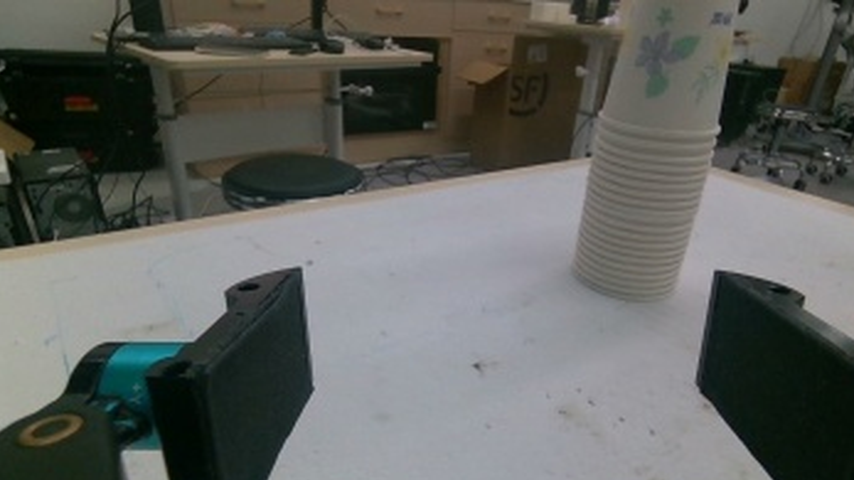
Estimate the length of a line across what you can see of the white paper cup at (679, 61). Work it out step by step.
Real span ≈ 5.8 cm
Opposite edges: (621, 49), (725, 71)
Span in pixels = √((725 − 621)² + (71 − 49)²) = 106 px
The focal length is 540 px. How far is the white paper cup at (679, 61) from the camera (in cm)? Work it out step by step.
Depth = focal length × real span / span in pixels = 540 × 5.8 / 106 = 29.5 cm
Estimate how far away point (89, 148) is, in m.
2.294
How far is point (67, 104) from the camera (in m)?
2.200
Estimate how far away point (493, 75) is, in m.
2.511
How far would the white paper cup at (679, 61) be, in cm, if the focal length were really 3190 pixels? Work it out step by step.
Depth = focal length × real span / span in pixels = 3190 × 5.8 / 106 = 174.5 cm
